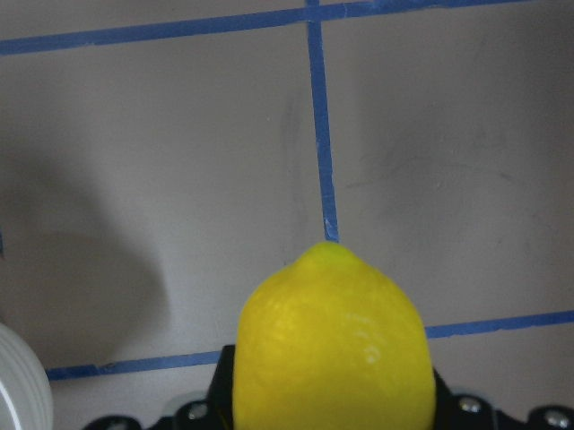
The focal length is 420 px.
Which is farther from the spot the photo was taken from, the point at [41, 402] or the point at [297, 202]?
The point at [297, 202], it's more distant.
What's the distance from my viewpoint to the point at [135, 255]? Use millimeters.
Approximately 305 mm.
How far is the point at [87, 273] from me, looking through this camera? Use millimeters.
307 mm or so.
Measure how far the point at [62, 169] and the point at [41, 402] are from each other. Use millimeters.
152 mm
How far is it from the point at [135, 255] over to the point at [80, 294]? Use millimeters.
Best guess: 52 mm.
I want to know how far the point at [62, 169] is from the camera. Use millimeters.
About 294 mm.
